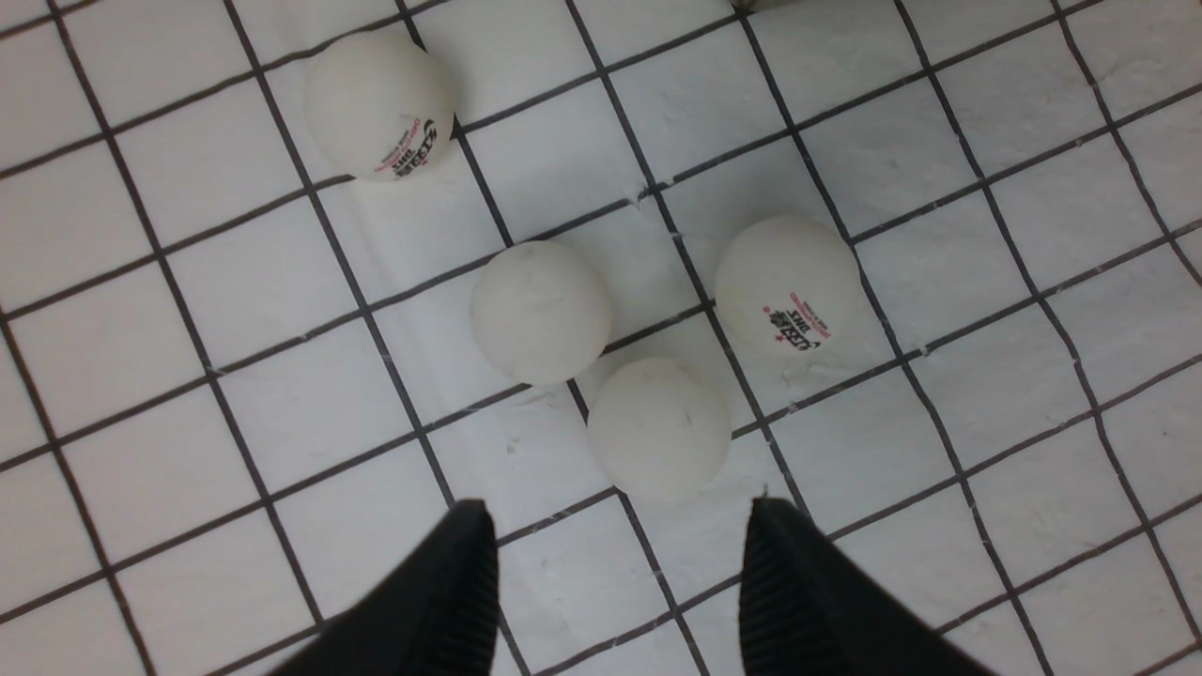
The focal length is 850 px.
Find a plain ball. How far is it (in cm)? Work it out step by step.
Location: (540, 294)
Endpoints: (518, 245), (563, 381)
Size in the image = √((563 - 518)² + (381 - 245)²) = 143 px
Physical size ≈ 3.8 cm
Depth = focal length × physical size / size in the image = 850 × 3.8 / 143 = 22.6 cm
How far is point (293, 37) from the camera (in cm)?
25.7
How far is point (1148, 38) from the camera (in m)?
0.280
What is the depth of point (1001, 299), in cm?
26.7
